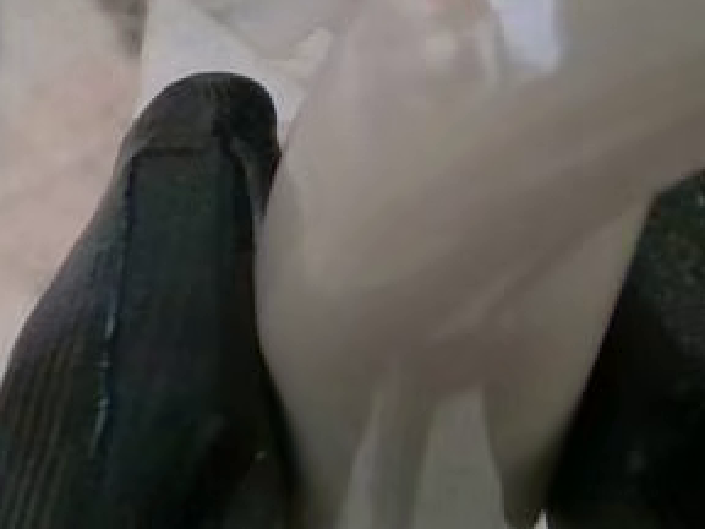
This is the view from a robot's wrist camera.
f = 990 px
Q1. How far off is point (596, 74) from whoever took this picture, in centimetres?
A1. 7.3

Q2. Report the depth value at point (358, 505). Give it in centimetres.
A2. 7.3

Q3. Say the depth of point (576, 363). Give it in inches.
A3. 2.8

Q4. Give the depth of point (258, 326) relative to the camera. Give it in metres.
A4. 0.069

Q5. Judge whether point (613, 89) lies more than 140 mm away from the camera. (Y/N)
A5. N

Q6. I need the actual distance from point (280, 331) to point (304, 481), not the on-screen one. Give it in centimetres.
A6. 1.2

